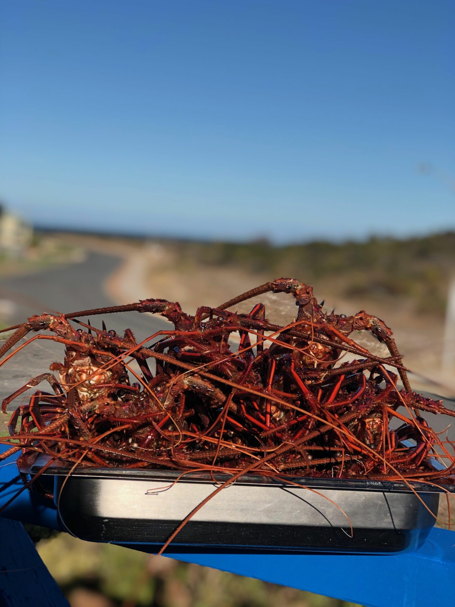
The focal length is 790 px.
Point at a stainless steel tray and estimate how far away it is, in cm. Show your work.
Location: (244, 512)
Endpoints: (29, 470), (432, 518)
Apparent span = √((432 − 29)² + (518 − 470)²) = 406 px
Physical span ≈ 37.0 cm
Distance = focal length × physical span ÷ apparent span = 790 × 37.0 ÷ 406 = 72.0 cm
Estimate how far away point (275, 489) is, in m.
0.707
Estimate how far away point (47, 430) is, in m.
0.733
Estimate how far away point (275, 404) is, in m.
0.753
